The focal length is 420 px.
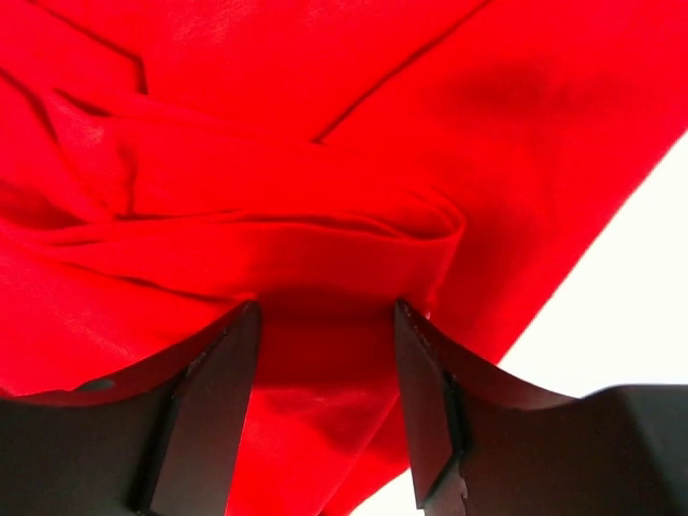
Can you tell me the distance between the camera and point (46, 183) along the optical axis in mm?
149

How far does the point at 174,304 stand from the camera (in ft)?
0.498

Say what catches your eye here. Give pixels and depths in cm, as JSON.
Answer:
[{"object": "red cloth", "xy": [323, 140], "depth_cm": 13.3}]

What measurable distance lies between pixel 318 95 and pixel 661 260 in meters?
0.119

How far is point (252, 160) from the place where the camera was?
133 mm

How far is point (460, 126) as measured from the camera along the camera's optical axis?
5.05 inches

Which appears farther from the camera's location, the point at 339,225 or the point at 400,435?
the point at 400,435

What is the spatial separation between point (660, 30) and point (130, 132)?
0.500ft

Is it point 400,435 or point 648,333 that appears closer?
point 648,333

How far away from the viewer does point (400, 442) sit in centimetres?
16.6

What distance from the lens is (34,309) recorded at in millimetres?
168

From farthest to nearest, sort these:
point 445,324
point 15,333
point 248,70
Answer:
1. point 15,333
2. point 445,324
3. point 248,70

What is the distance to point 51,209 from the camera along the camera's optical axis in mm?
154

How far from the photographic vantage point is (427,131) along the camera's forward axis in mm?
129

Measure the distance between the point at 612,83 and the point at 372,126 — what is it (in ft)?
0.219

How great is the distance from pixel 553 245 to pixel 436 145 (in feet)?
0.161

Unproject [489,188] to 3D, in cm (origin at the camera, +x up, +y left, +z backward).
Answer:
(2.4, -4.5, -13.1)

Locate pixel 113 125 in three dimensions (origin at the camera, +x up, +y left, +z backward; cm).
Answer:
(4.5, 7.4, -13.4)
